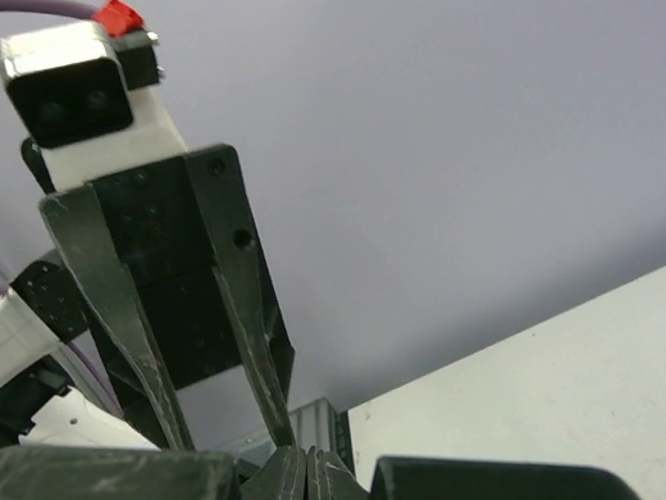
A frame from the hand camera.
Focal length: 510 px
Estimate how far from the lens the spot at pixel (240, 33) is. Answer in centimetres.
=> Looks like 57.9 centimetres.
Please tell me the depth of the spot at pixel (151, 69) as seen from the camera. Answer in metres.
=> It's 0.204 metres away.
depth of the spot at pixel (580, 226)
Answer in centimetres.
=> About 69.8 centimetres from the camera.
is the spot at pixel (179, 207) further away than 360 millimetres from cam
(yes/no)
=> no
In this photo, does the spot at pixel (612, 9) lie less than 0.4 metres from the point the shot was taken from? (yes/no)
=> no
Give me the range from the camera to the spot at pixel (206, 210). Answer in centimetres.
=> It's roughly 19.8 centimetres from the lens.
